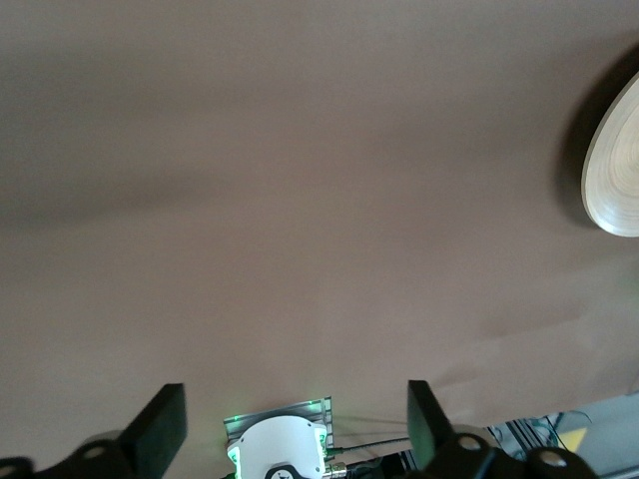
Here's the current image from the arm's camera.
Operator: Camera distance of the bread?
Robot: Not in frame.
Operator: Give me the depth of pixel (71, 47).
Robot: 35.0 cm.
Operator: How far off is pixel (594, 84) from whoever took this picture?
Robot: 48.6 cm.
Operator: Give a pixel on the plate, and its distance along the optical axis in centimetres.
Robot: (614, 170), 53.8 cm
